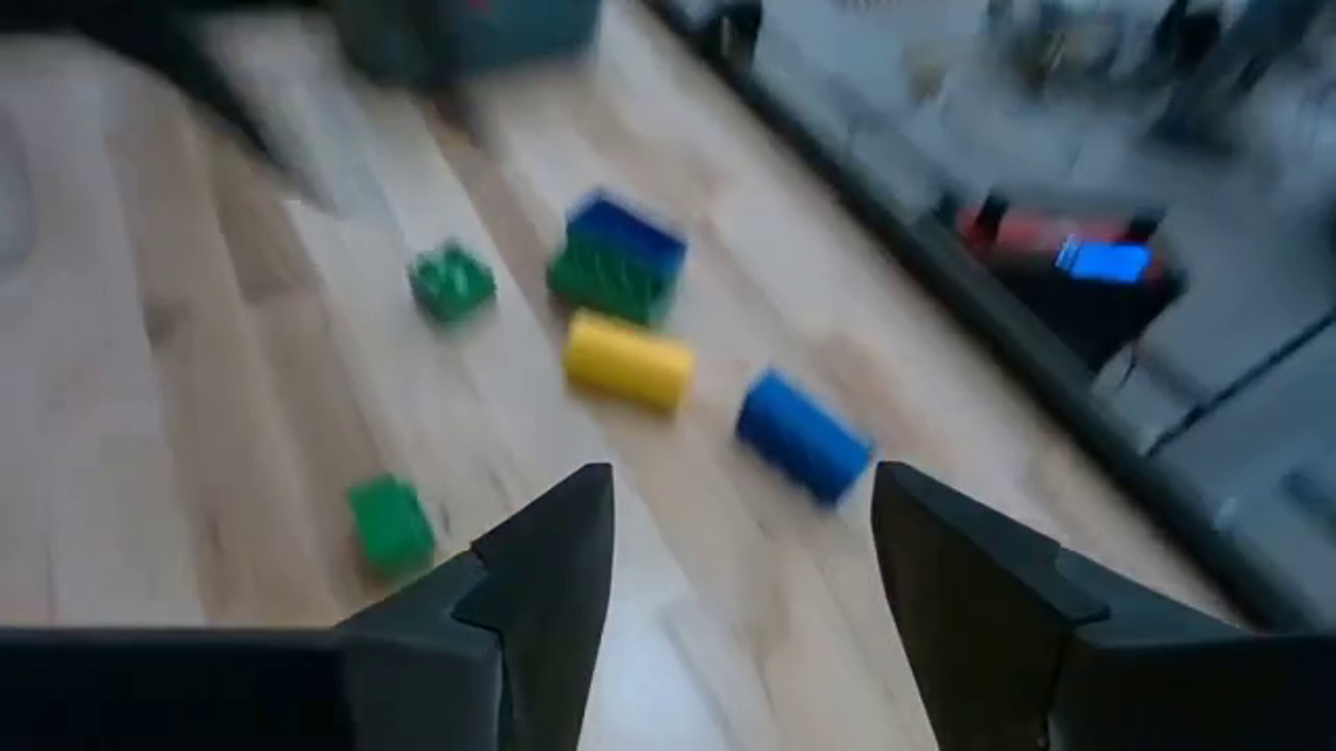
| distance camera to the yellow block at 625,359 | 0.329 m. |
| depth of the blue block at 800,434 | 0.311 m. |
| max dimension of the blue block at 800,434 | 0.064 m. |
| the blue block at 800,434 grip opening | 0.037 m. |
